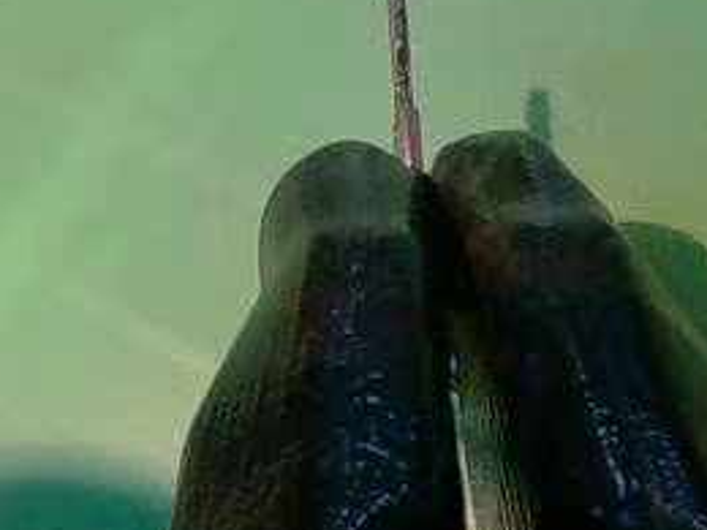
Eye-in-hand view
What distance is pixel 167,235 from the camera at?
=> The camera is separated from pixel 167,235 by 13.7 cm.
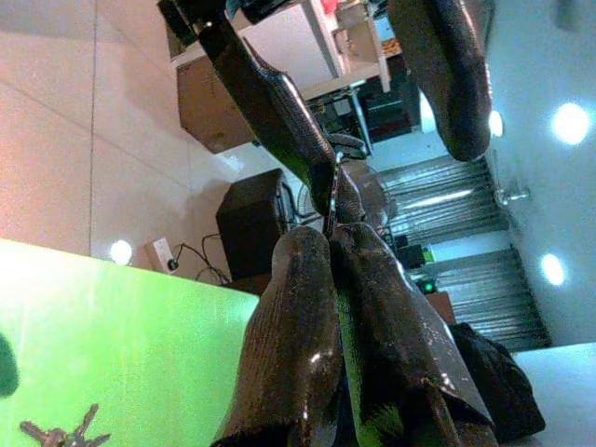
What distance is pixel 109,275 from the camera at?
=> The camera is separated from pixel 109,275 by 38.3 cm.
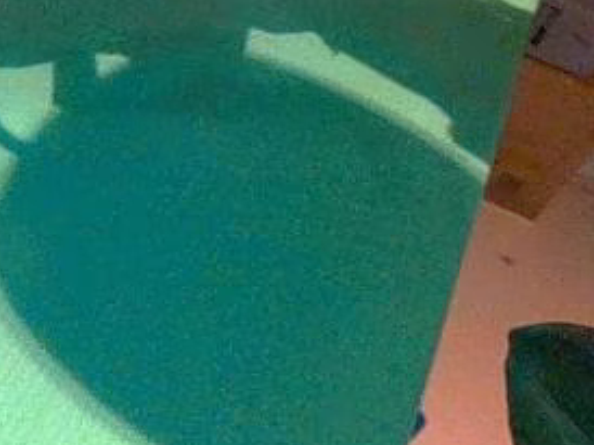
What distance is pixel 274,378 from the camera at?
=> The camera is separated from pixel 274,378 by 22.7 cm.
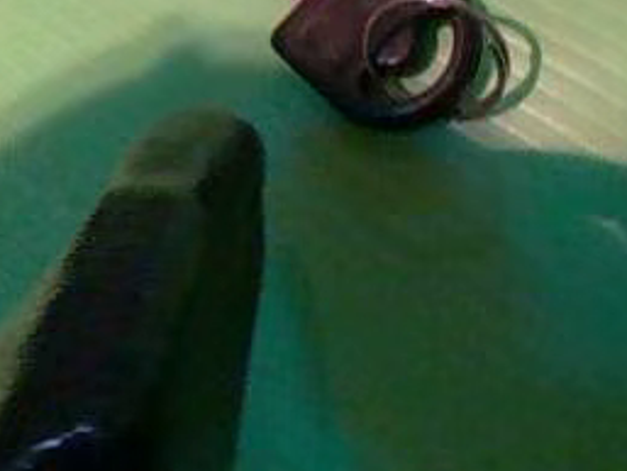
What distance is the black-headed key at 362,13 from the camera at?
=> The camera is separated from the black-headed key at 362,13 by 10.9 cm.
